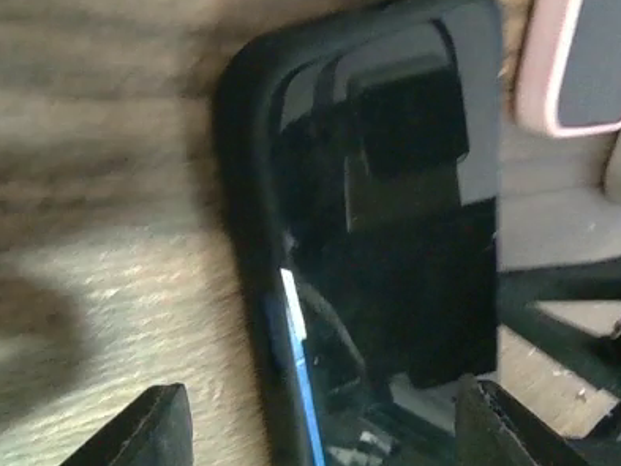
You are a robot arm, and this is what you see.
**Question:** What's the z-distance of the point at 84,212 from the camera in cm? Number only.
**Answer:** 9.1

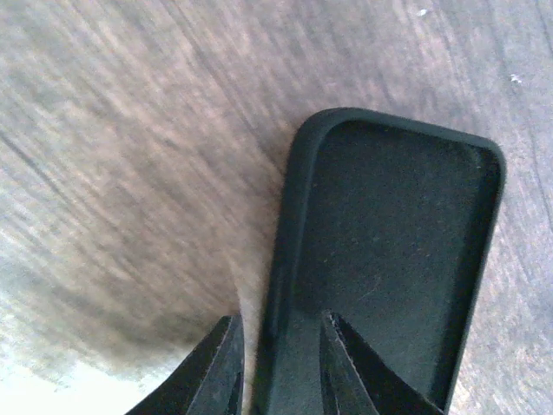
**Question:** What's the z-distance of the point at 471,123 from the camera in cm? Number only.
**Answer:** 11.9

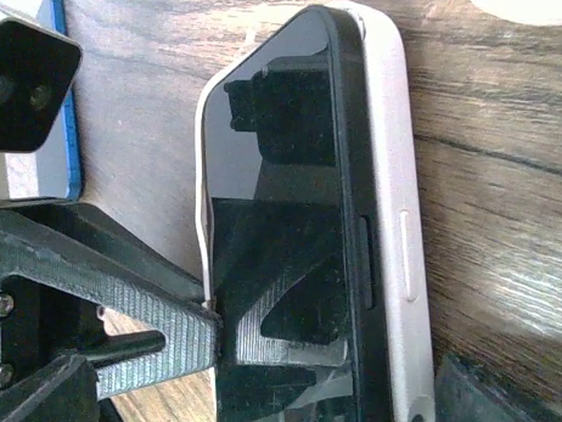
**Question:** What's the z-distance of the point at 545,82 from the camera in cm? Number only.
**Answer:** 8.4

